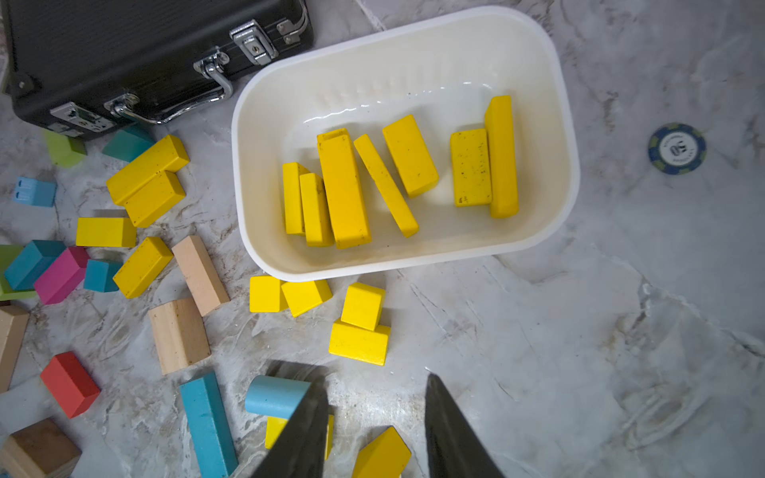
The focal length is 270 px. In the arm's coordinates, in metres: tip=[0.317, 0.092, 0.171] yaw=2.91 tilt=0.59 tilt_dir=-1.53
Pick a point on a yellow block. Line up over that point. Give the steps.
Yellow block: at (391, 194)
Going straight down, the gripper lands at: (407, 315)
Error right in the picture: about -0.010 m
Error up in the picture: about 0.096 m
Picture right, in the arm's axes = (cos(yaw), sin(yaw)) = (cos(2.91), sin(2.91)) = (-0.973, 0.230)
Picture up, in the arm's axes = (-sin(yaw), cos(yaw)) = (-0.230, -0.973)
Move = error right * picture right + error up * picture up = -0.010 * (-0.973, 0.230) + 0.096 * (-0.230, -0.973) = (-0.012, -0.096) m
New position = tip + move = (0.317, 0.092) + (-0.012, -0.096) = (0.305, -0.004) m
Distance to move = sqrt((-0.012)^2 + (-0.096)^2) = 0.097 m
Lined up to begin with (within 0.02 m)? 0.097 >= 0.02, so no
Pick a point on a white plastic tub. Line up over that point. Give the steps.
White plastic tub: at (431, 68)
Going straight down, the gripper lands at: (407, 315)
Error right in the picture: about 0.023 m
Error up in the picture: about 0.199 m
Picture right, in the arm's axes = (cos(yaw), sin(yaw)) = (cos(2.91), sin(2.91)) = (-0.973, 0.230)
Picture up, in the arm's axes = (-sin(yaw), cos(yaw)) = (-0.230, -0.973)
Move = error right * picture right + error up * picture up = 0.023 * (-0.973, 0.230) + 0.199 * (-0.230, -0.973) = (-0.068, -0.188) m
New position = tip + move = (0.317, 0.092) + (-0.068, -0.188) = (0.249, -0.096) m
Distance to move = sqrt((-0.068)^2 + (-0.188)^2) = 0.200 m
Lined up to begin with (within 0.02 m)? 0.200 >= 0.02, so no
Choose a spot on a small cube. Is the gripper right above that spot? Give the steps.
Small cube: at (309, 294)
Going straight down, the gripper lands at: (407, 315)
Error right in the picture: about -0.082 m
Error up in the picture: about 0.019 m
Picture right, in the arm's axes = (cos(yaw), sin(yaw)) = (cos(2.91), sin(2.91)) = (-0.973, 0.230)
Picture up, in the arm's axes = (-sin(yaw), cos(yaw)) = (-0.230, -0.973)
Move = error right * picture right + error up * picture up = -0.082 * (-0.973, 0.230) + 0.019 * (-0.230, -0.973) = (0.075, -0.037) m
New position = tip + move = (0.317, 0.092) + (0.075, -0.037) = (0.392, 0.055) m
Distance to move = sqrt(0.075^2 + (-0.037)^2) = 0.084 m
Lined up (within 0.02 m)? 0.084 >= 0.02, so no
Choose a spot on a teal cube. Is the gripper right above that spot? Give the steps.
Teal cube: at (102, 269)
Going straight down, the gripper lands at: (407, 315)
Error right in the picture: about -0.322 m
Error up in the picture: about 0.035 m
Picture right, in the arm's axes = (cos(yaw), sin(yaw)) = (cos(2.91), sin(2.91)) = (-0.973, 0.230)
Picture up, in the arm's axes = (-sin(yaw), cos(yaw)) = (-0.230, -0.973)
Move = error right * picture right + error up * picture up = -0.322 * (-0.973, 0.230) + 0.035 * (-0.230, -0.973) = (0.305, -0.108) m
New position = tip + move = (0.317, 0.092) + (0.305, -0.108) = (0.622, -0.016) m
Distance to move = sqrt(0.305^2 + (-0.108)^2) = 0.324 m
Lined up (within 0.02 m)? 0.324 >= 0.02, so no
